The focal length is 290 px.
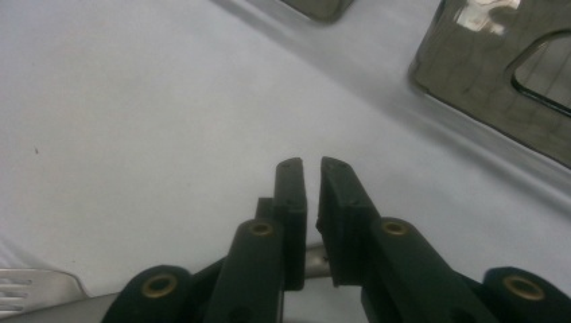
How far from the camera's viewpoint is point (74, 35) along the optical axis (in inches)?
7.17

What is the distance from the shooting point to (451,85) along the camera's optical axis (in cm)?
13.1

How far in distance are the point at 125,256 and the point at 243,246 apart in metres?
0.109

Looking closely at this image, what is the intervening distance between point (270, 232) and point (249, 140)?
0.089 meters

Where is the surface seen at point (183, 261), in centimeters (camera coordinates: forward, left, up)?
(13.9, 4.8, -4.8)

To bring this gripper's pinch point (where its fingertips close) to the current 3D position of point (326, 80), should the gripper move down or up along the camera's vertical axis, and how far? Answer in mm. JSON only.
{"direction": "up", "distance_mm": 50}

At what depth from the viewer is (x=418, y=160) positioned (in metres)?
0.140

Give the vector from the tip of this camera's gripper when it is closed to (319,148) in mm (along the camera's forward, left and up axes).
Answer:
(34, -9, 13)

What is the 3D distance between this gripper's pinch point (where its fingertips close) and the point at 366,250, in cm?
4.5

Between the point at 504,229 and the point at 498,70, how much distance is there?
2.72 inches

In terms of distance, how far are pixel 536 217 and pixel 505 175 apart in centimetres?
2.1

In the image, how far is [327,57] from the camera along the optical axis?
16.0 cm

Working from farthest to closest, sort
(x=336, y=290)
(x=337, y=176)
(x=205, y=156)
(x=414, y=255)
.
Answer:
1. (x=205, y=156)
2. (x=336, y=290)
3. (x=337, y=176)
4. (x=414, y=255)

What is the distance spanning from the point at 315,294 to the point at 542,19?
0.126m

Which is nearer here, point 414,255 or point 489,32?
point 414,255

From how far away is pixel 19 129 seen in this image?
168mm

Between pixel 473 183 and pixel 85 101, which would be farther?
pixel 85 101

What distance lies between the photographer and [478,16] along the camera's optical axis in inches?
3.86

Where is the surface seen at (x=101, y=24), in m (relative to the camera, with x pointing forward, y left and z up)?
(0.182, 0.115, 0.086)

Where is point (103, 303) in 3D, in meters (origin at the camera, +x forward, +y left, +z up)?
(0.129, 0.081, -0.063)

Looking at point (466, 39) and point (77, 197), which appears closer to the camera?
point (466, 39)

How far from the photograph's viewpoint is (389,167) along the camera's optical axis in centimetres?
14.1

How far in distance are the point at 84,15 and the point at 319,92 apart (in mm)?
160

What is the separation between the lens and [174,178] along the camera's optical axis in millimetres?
150

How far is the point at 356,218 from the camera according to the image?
0.243 feet

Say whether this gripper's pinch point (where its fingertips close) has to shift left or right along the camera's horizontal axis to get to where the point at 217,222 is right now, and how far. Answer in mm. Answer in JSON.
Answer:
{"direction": "left", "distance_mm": 42}

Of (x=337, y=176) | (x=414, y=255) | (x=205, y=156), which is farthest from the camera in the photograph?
(x=205, y=156)
